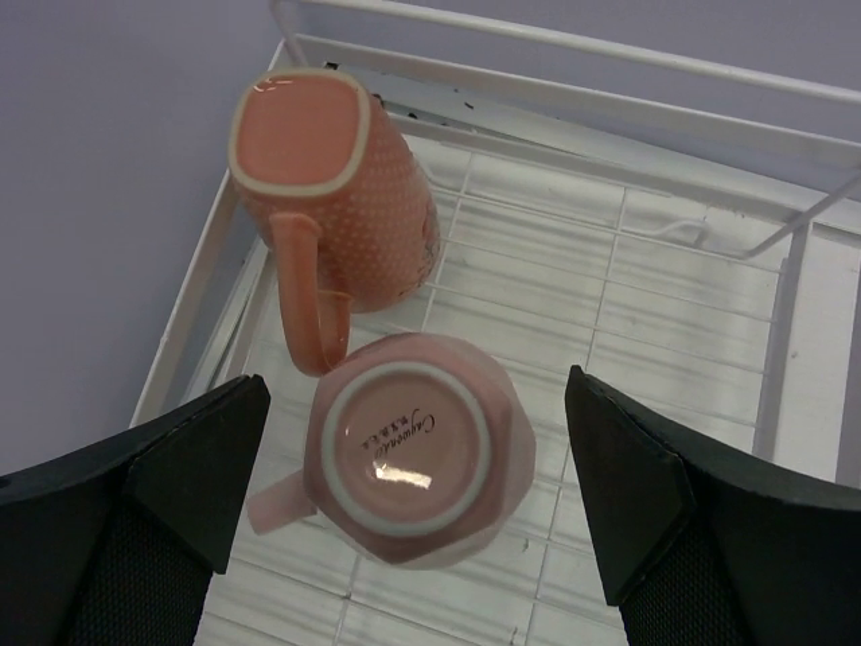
Operator: Assuming x increases rightward, does the dish rack at (677, 275) have a larger x-coordinate than the image's centre pixel?
Robot: Yes
Operator: Starting a slow downward pan at the top of the picture, which would a viewer see before the other: the pink mug at (420, 444) or the orange mug at (330, 182)?
Robot: The orange mug
